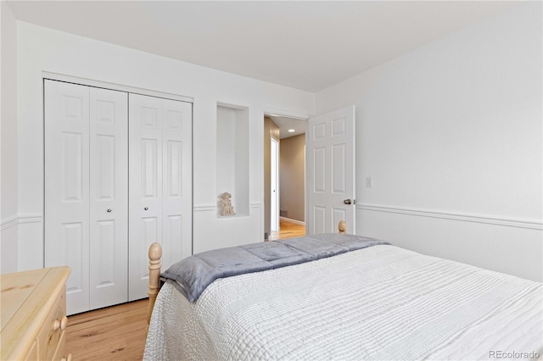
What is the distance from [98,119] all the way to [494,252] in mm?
3565

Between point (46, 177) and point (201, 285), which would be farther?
point (46, 177)

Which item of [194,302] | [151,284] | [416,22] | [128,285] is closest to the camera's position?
[194,302]

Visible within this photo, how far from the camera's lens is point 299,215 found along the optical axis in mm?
6891

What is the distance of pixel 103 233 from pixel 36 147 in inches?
35.6

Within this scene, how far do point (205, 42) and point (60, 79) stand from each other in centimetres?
130

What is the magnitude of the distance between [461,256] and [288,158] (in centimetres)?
539

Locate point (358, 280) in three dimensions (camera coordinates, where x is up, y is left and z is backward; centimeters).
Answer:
(-47, -41, -124)

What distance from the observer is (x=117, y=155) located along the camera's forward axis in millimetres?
2502

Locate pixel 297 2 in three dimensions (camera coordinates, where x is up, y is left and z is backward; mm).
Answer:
(1289, -188, -1889)

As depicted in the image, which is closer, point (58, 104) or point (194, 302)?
point (194, 302)

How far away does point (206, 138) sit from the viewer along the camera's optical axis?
2965 mm

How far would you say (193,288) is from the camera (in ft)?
3.75

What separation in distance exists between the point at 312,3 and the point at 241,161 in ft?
6.40

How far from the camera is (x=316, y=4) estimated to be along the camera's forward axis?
1906mm

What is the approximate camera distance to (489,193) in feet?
6.80

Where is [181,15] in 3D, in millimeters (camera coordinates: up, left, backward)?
(1294, 709, -2043)

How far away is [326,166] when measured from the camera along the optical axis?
135 inches

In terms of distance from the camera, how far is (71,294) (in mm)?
2301

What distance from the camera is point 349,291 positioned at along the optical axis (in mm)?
1109

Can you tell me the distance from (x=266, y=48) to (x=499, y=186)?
91.1 inches

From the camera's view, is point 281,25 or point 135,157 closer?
point 281,25

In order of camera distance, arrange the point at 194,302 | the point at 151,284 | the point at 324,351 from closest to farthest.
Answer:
the point at 324,351 → the point at 194,302 → the point at 151,284
